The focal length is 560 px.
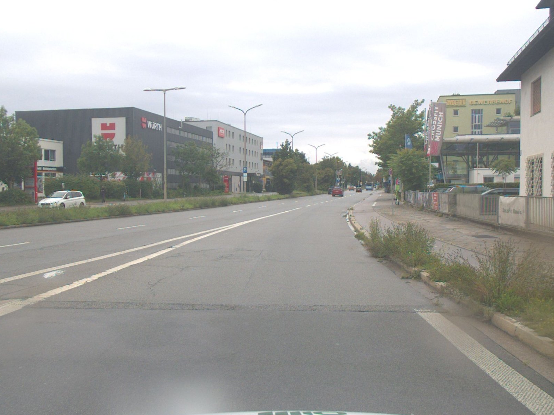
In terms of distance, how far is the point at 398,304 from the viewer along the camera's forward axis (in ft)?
26.4

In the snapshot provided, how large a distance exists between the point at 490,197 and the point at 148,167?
5918 cm

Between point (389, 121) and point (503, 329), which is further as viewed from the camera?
point (389, 121)

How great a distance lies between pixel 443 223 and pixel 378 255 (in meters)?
9.62

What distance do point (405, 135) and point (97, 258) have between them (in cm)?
5319

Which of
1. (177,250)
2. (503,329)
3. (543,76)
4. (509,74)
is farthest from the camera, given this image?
(509,74)

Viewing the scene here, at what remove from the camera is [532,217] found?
55.3ft

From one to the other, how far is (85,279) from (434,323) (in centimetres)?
618

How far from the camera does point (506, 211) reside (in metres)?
18.8

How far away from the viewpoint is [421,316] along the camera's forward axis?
285 inches

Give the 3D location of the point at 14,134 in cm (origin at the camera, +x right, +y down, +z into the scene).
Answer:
(-2485, -660, 5277)

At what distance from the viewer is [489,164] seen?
6002 centimetres

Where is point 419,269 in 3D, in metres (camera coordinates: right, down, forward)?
(2.83, 1.18, 11.13)

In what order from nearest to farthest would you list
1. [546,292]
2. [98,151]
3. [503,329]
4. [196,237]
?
[503,329], [546,292], [196,237], [98,151]

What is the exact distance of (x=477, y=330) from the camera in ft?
21.9

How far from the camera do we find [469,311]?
25.4 feet

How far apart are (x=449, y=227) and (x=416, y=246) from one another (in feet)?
30.2

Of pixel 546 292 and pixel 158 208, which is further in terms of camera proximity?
pixel 158 208

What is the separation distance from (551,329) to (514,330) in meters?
0.59

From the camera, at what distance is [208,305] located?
7.79 m

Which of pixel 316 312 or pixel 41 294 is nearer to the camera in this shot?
pixel 316 312

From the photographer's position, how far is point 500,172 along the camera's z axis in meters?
67.7

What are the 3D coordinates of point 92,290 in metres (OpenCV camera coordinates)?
(-2.94, 1.26, 8.92)
